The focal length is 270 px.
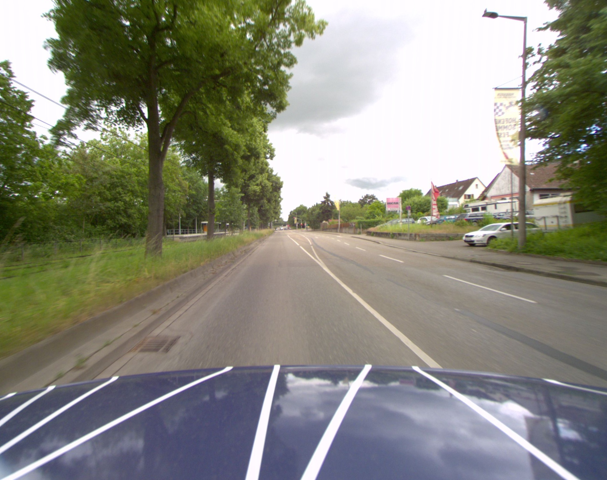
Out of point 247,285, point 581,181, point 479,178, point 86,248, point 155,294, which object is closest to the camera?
point 155,294

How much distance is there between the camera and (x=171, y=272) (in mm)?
7175

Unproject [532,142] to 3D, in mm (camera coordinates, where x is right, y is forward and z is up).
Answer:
(11485, 14794, 4977)

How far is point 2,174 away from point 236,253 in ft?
48.2

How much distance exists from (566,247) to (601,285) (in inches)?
242

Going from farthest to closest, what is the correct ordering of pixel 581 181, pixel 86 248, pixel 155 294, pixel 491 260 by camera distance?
1. pixel 86 248
2. pixel 581 181
3. pixel 491 260
4. pixel 155 294

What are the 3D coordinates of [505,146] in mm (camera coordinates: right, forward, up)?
(9664, 13964, 4524)

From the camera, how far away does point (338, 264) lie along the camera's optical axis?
11652mm

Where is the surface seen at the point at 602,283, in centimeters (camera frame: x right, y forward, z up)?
(759, 780, -110)

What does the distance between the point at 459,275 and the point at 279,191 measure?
27466 millimetres

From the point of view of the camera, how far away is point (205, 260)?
368 inches

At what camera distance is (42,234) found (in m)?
19.0

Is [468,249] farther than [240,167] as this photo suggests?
Yes

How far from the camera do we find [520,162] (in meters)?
13.7

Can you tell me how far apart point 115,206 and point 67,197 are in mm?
5688

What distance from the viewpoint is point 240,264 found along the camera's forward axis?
12.9 meters

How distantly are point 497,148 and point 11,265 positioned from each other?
27.0 m

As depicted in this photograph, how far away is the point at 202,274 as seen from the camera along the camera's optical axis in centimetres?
833

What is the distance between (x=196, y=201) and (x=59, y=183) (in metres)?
34.1

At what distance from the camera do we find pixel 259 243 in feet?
87.4

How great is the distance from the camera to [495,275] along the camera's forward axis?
9.72 meters

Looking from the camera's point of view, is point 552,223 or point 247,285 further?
point 552,223

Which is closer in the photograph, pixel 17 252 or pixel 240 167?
pixel 240 167
